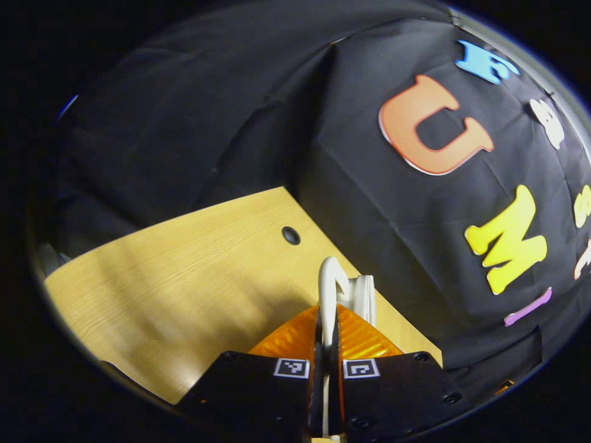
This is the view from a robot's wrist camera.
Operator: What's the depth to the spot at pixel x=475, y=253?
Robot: Approximately 37 cm.
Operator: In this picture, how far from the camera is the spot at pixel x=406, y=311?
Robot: Approximately 52 cm.
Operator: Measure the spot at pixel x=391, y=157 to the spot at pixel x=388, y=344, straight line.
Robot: Approximately 47 cm.
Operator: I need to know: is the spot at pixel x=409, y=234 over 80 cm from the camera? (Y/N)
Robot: N.
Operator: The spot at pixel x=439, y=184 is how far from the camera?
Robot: Approximately 38 cm.
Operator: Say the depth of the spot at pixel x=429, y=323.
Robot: Approximately 49 cm.
